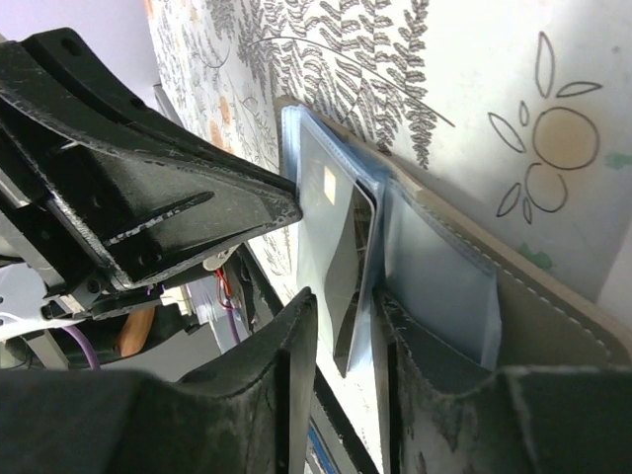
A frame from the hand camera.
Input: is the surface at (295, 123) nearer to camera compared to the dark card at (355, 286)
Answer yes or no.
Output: No.
